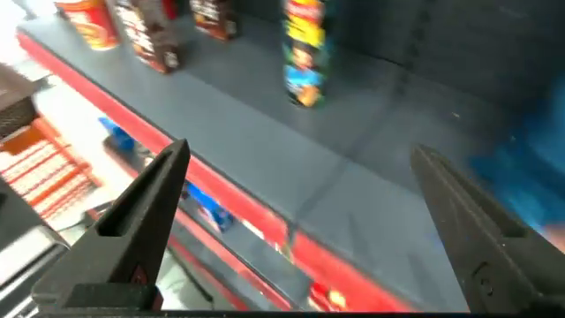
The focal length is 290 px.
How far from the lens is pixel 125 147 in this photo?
97.5cm

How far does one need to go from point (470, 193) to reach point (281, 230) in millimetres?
301

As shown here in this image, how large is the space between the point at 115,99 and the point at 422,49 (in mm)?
510

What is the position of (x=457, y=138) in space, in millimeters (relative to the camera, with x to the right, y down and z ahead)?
(251, -28, 416)

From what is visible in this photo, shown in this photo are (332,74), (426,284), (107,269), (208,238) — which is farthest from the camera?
(208,238)

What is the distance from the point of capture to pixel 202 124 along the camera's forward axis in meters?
0.46

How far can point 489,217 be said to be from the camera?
0.08m

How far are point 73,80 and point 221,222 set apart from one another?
0.43m

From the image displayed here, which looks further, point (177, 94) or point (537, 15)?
point (177, 94)

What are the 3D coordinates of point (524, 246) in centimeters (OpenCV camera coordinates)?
(6.2, 2.3, 7.4)

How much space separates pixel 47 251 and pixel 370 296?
44.6cm

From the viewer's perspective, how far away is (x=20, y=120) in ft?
2.12

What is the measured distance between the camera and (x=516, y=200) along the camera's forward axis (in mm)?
275

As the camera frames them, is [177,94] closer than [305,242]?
No

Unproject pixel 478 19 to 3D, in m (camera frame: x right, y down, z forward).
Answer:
(0.243, -0.170, 0.359)

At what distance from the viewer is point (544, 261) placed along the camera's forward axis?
7.0 cm

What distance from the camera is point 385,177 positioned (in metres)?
0.38

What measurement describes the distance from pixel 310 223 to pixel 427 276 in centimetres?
13.5

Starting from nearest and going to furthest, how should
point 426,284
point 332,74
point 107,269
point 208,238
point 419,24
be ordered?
1. point 107,269
2. point 426,284
3. point 419,24
4. point 332,74
5. point 208,238

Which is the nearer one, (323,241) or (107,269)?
(107,269)

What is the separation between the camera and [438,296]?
0.30 m

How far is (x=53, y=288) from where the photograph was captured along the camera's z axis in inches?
2.43

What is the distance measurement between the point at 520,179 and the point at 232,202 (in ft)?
1.08
